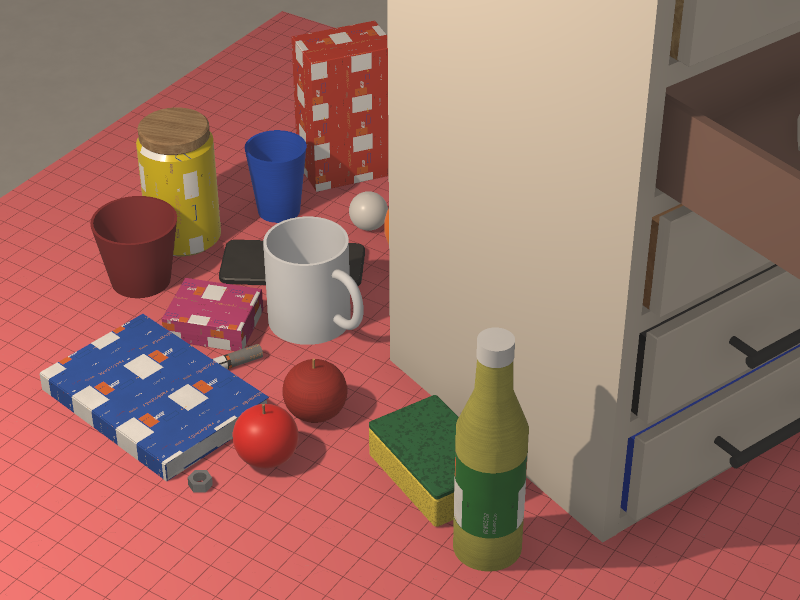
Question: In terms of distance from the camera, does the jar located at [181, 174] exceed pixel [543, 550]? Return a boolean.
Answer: true

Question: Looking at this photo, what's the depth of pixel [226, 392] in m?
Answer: 1.58 metres

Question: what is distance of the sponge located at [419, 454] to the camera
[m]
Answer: 1.49 metres

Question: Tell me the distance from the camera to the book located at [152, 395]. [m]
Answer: 1.58 metres

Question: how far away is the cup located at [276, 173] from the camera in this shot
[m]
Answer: 1.79 metres

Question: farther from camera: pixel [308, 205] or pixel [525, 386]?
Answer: pixel [308, 205]

